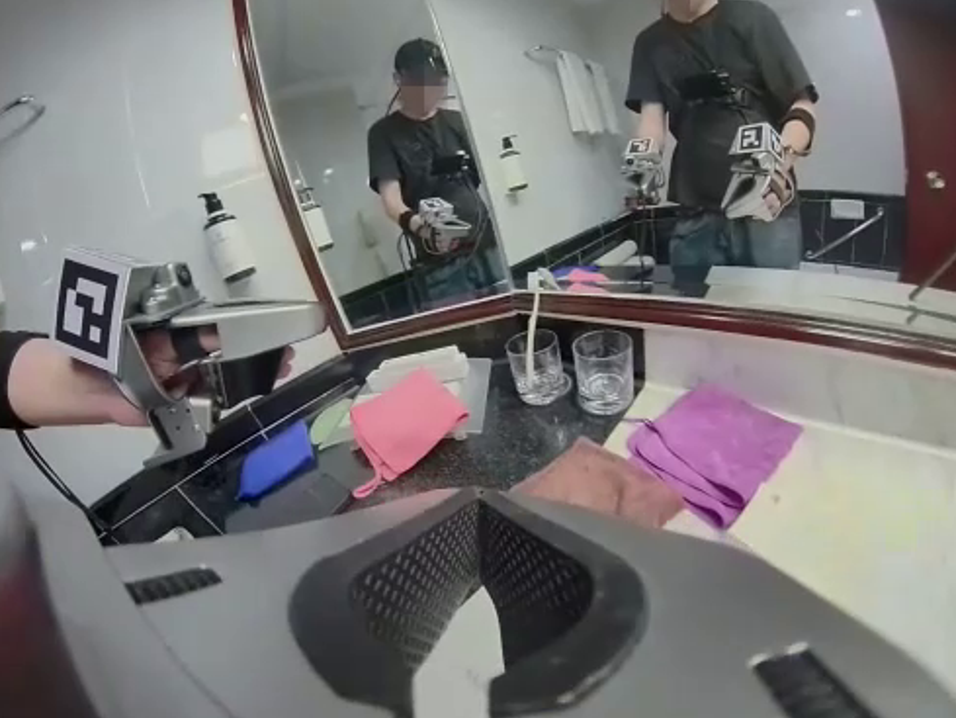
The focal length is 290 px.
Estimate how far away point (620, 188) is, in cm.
138.7
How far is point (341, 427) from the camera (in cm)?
43.3
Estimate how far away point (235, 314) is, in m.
0.15
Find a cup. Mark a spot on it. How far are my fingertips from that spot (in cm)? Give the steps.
Where the fingertips would meet: at (463, 478), depth ≈ 10.7 cm
Cup: at (616, 382), depth ≈ 35.6 cm
Forward = object depth - fingertip depth = 35.6 - 10.7 = 24.9 cm
Right of the fingertips ≈ 17.9 cm
Down from the fingertips ≈ 0.2 cm
Total distance = √(forward² + right² + down²) = √(24.9² + 17.9² + 0.2²) = 30.7 cm
